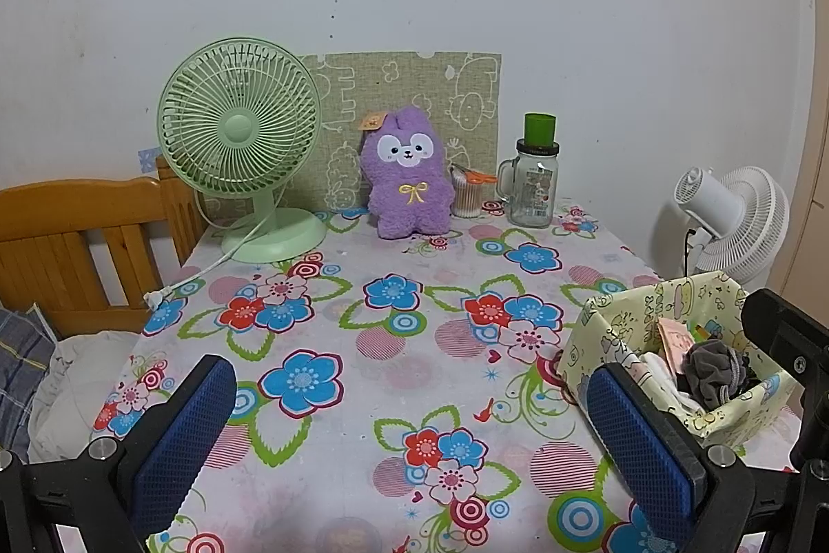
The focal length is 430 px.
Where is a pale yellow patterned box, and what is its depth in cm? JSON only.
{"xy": [674, 356], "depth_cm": 30.4}
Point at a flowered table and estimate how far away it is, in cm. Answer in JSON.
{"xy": [377, 377], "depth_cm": 39.5}
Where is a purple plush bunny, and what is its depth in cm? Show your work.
Position in the image: (406, 181)
Endpoints: (369, 181), (446, 166)
Size in pixels = √((446 − 369)² + (181 − 166)²) = 78 px
Actual size ≈ 12.8 cm
Distance from the camera = focal length × actual size / size in pixels = 430 × 12.8 / 78 = 70.6 cm
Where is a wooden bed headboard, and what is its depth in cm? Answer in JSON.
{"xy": [54, 232], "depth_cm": 65.3}
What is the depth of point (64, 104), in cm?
59.1
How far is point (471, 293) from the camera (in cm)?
52.3
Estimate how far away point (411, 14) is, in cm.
65.2
